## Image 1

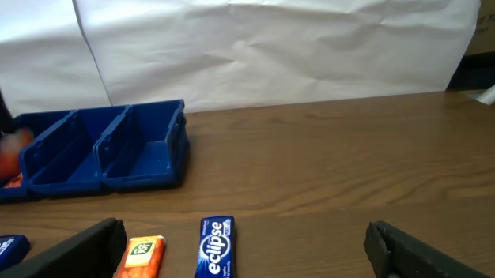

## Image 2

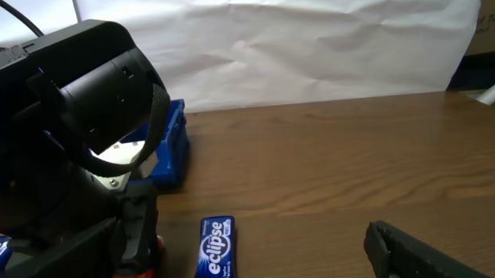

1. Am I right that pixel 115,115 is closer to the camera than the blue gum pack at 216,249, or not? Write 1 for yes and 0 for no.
1
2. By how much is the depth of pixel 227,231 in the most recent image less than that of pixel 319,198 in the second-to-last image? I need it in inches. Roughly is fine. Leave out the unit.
3
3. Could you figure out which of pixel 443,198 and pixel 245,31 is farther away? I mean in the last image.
pixel 245,31
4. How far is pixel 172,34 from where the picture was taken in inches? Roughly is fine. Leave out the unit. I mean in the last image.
20
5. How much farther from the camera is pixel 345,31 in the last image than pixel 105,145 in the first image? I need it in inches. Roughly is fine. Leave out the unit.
7
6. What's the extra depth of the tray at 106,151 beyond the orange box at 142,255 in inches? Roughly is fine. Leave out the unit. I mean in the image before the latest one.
4
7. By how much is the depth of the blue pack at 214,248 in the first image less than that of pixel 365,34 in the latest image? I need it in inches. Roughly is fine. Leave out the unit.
11
